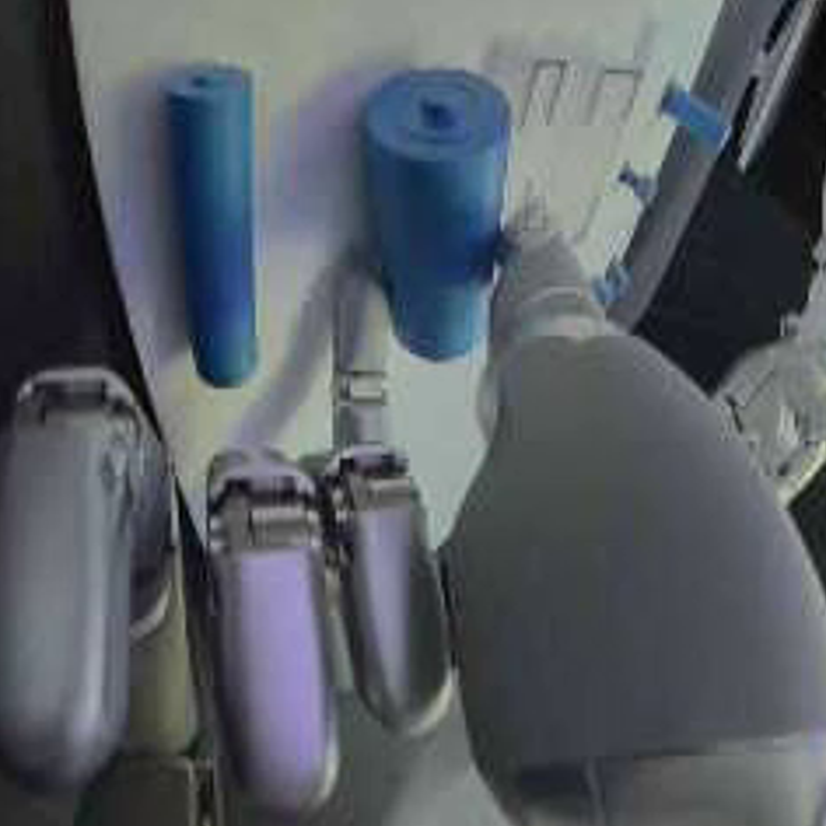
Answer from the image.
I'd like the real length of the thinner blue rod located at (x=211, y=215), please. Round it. Around 5 centimetres, longest side.
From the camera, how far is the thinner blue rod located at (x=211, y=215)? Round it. It's about 7 centimetres away.
